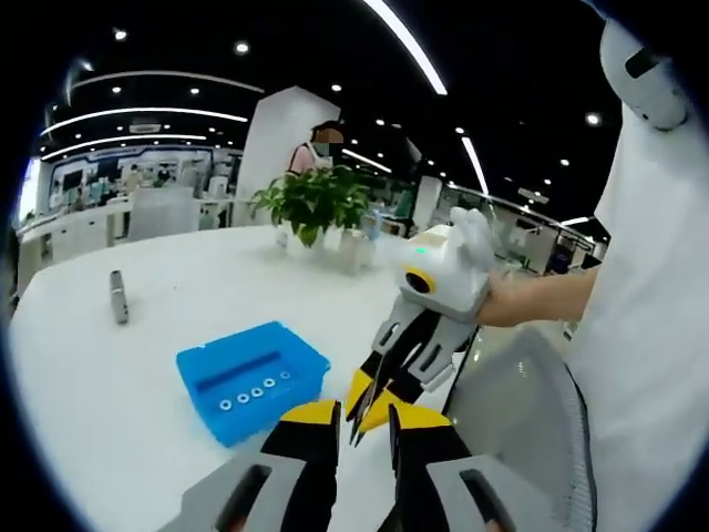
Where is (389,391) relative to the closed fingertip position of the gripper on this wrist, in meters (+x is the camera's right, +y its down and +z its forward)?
(0.014, 0.028, 0.064)

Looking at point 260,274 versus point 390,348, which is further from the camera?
point 260,274

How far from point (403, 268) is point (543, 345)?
246mm

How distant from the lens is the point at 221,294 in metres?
0.45

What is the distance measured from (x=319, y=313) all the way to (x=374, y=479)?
0.35 metres

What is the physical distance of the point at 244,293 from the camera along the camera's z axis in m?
0.48

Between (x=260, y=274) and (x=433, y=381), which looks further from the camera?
(x=260, y=274)

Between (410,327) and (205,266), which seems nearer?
(410,327)

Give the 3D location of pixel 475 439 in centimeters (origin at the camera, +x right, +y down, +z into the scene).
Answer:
(13.5, 19.0, 22.4)

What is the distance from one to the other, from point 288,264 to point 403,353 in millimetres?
596

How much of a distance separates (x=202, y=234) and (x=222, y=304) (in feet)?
2.10

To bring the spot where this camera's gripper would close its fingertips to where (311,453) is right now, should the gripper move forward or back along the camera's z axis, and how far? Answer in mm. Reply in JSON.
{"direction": "back", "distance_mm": 53}

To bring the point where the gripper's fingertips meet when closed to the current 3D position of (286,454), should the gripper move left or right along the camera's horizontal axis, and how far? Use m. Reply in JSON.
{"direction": "left", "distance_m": 0.031}

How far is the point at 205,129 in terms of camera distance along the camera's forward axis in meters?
3.05

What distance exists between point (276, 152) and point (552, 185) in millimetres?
5269

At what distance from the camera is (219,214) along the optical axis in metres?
2.94

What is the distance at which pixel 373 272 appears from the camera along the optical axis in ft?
2.70

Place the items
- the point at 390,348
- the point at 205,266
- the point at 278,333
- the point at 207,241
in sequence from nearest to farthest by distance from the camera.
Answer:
the point at 390,348
the point at 278,333
the point at 205,266
the point at 207,241

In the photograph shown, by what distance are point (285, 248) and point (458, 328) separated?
0.80 m

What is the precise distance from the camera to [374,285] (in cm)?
71.1

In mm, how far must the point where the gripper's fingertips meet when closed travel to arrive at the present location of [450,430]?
51

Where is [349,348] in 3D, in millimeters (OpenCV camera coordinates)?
(-32, 107, 401)

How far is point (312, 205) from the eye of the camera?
62.1 centimetres

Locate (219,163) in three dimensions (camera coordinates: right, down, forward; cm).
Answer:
(-290.5, -244.0, 344.0)

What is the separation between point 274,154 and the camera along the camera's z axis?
2.49m

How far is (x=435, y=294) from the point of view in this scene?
17.2 cm

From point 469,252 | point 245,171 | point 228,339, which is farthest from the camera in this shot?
point 245,171
